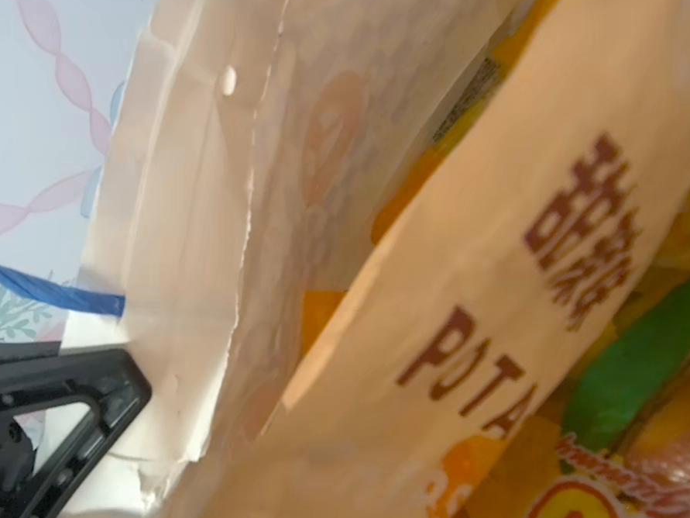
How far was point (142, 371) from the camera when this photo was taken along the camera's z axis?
0.129 meters

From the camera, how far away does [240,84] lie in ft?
0.430

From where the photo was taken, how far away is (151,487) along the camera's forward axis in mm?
137

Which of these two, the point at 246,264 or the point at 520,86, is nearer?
the point at 520,86

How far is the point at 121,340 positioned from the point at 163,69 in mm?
63

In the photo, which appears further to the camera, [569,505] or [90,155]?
[90,155]

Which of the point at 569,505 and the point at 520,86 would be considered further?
the point at 569,505

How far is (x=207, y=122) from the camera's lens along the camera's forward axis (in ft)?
0.415

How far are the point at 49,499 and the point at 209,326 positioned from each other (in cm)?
6.2

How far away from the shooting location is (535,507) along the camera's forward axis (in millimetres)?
165

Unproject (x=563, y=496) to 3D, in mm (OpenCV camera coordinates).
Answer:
(57, 62, 160)

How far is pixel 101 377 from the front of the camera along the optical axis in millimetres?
121

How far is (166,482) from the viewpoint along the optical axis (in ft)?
0.454

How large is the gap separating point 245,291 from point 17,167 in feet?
1.385

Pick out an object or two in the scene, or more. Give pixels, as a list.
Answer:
- kraft pouch (496, 291)

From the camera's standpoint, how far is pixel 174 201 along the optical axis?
126 millimetres

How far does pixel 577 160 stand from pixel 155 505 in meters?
0.126

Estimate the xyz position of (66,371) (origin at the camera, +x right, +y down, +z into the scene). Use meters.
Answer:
(-0.069, 0.026, 0.116)
